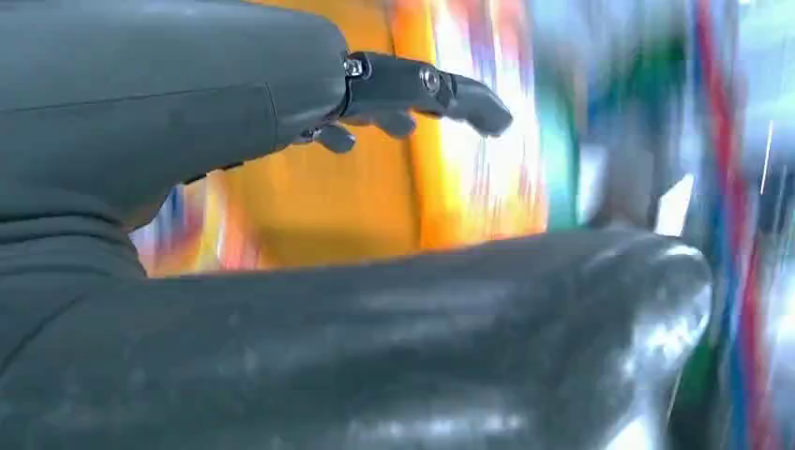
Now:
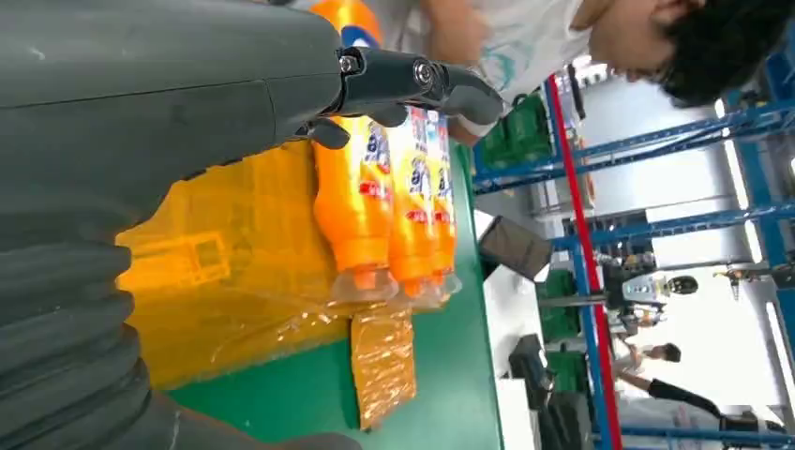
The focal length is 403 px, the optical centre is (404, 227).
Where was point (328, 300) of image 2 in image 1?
hidden
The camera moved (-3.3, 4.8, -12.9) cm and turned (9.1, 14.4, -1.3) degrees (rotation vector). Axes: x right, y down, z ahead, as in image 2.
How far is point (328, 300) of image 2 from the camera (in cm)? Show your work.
In image 1: hidden, so can't triangulate
Estimated depth ≈ 37.8 cm
